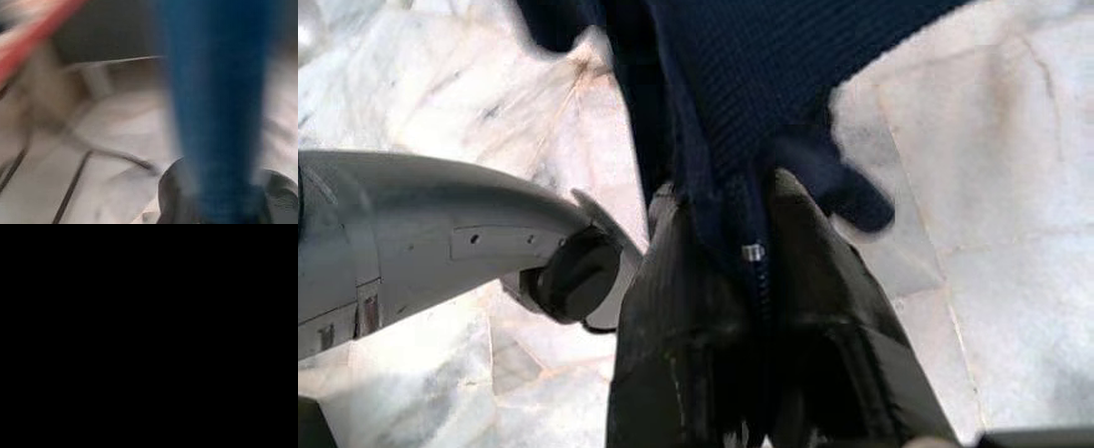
real distance the point at (248, 210) to the point at (253, 222): 0.1 inches.
real distance the point at (252, 202) to the point at (192, 219): 0.5 inches.
lens-to-point at (220, 222) distance: 2.6 inches.
the point at (192, 219) camera distance: 2.6 inches.
the point at (253, 222) range from camera: 2.6 inches.
depth at the point at (248, 210): 2.6 inches.
